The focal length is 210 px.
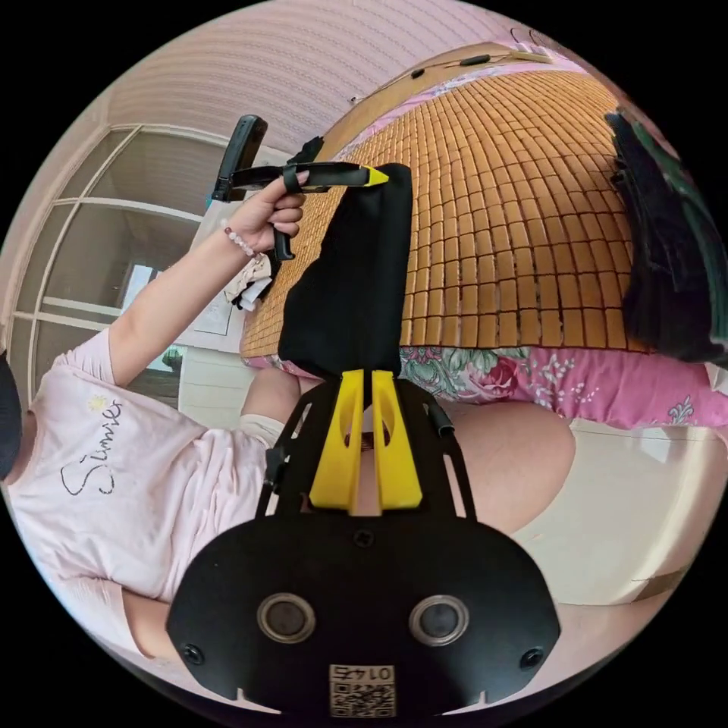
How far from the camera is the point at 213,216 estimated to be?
3.214ft

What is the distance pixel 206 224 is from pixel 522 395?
1767 millimetres

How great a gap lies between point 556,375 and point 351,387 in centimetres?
19.4

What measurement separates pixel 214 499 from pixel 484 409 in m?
0.39

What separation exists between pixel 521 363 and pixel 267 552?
9.34 inches

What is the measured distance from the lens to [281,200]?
0.643ft

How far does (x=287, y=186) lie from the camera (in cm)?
17.8

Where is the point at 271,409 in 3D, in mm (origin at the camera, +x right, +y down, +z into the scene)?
(-246, 101, 523)

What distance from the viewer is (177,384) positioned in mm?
1185

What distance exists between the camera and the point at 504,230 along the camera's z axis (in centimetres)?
18.9

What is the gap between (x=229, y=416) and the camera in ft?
4.66

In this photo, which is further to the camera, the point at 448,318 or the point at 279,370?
the point at 279,370

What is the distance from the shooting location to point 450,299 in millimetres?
243

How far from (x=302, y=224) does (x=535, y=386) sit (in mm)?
913

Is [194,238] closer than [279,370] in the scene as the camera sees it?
No

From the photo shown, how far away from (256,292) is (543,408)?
39.45 inches

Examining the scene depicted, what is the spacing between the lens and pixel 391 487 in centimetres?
6.1

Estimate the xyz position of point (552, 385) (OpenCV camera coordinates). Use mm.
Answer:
(181, 14, 158)

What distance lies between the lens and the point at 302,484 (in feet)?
0.20

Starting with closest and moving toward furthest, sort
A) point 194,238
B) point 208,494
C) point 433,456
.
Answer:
point 433,456
point 208,494
point 194,238

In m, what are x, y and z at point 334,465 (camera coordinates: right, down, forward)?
(-0.011, 0.032, 0.068)

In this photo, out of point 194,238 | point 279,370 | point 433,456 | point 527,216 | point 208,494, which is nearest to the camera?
point 433,456
